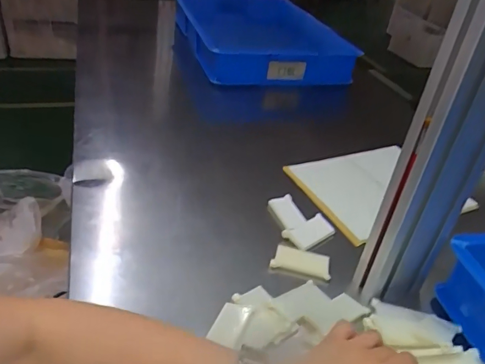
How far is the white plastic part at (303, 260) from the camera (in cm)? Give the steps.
Endpoints: (269, 262), (330, 276)
Real size ≈ 8.2 cm
Size in the image = √((330 - 269)² + (276 - 262)²) = 63 px
Focal length ≈ 420 px
Distance from the camera = focal length × real size / size in the image = 420 × 8.2 / 63 = 54.7 cm
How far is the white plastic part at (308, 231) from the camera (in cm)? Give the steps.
Endpoints: (281, 234), (334, 231)
Real size ≈ 7.6 cm
Size in the image = √((334 - 281)² + (234 - 231)²) = 53 px
Distance from the camera = focal length × real size / size in the image = 420 × 7.6 / 53 = 60.2 cm
